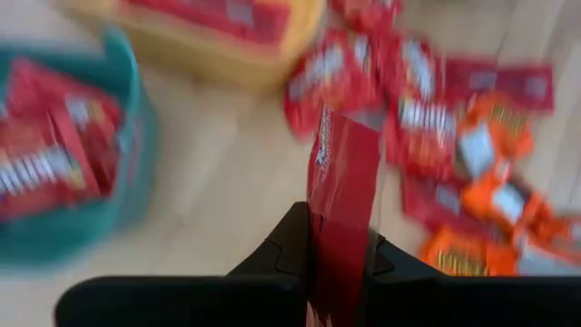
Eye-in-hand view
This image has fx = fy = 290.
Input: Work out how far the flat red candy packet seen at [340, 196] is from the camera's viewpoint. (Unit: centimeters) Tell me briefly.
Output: The flat red candy packet seen at [340, 196] is at a depth of 6.5 cm.
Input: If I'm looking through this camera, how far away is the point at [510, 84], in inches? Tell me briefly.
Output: Relative to the camera, the point at [510, 84] sits at a depth of 11.3 in.
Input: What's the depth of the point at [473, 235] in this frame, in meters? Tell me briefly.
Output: From the lens, the point at [473, 235] is about 0.247 m away.
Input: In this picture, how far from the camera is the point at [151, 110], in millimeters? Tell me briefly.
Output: From the lens, the point at [151, 110] is about 216 mm away.
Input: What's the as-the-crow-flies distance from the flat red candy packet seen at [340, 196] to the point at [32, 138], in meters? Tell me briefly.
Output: The flat red candy packet seen at [340, 196] and the point at [32, 138] are 0.237 m apart.
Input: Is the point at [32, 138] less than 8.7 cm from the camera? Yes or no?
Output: No
